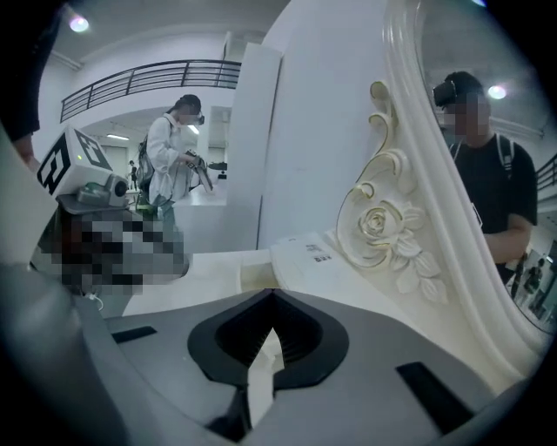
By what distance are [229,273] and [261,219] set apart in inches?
25.17

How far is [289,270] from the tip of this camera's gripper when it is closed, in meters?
0.100

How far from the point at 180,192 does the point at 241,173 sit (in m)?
0.494

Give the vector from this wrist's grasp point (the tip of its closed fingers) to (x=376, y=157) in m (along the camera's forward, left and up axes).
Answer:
(0.055, -0.157, 0.156)

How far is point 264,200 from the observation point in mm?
843

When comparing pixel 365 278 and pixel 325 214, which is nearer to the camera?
pixel 365 278

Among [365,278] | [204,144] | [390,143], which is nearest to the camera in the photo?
[390,143]

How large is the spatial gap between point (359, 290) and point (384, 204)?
0.132 meters

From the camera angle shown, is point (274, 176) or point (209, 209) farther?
point (209, 209)

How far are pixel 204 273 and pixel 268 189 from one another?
1.952ft

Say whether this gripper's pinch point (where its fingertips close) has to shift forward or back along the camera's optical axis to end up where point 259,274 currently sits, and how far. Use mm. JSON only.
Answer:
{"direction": "forward", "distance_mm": 124}

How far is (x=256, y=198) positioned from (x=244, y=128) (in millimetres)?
448

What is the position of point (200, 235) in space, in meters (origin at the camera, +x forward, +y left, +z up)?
(0.859, 0.556, -0.078)

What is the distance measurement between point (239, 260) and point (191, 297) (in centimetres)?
15.5

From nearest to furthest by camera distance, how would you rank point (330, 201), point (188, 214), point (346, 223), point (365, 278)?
point (365, 278)
point (346, 223)
point (330, 201)
point (188, 214)

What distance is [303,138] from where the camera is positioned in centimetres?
39.4

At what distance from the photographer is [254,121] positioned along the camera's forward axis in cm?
67.2

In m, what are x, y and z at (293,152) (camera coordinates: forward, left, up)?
(0.466, -0.059, 0.275)

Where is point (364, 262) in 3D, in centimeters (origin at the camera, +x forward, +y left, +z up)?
(19.1, -14.2, -6.3)

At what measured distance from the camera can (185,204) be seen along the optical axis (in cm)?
76.7

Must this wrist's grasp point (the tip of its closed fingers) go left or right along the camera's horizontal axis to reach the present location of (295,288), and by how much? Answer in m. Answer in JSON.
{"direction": "right", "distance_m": 0.030}

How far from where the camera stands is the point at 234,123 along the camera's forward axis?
2.121 ft

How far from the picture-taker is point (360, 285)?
178mm

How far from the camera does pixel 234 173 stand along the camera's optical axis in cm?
76.9

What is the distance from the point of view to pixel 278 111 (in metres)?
0.598

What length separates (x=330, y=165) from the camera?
0.284 metres

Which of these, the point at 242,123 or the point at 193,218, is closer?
the point at 242,123
